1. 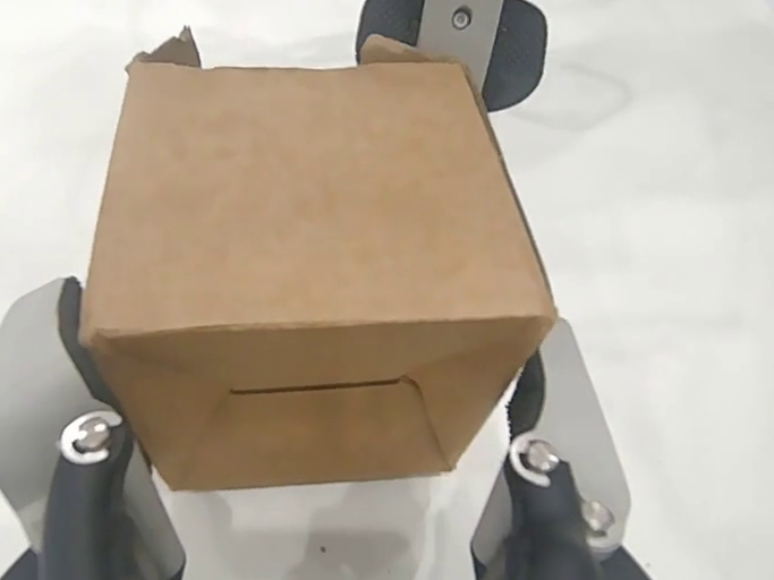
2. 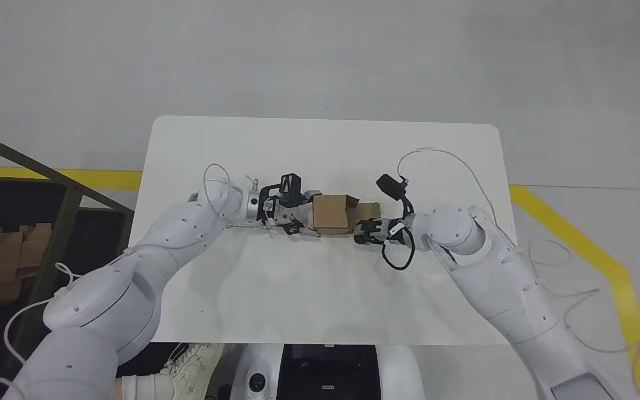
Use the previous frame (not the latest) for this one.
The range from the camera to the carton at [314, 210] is 10.3 cm.
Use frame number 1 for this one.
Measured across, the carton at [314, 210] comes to 8.0 cm.
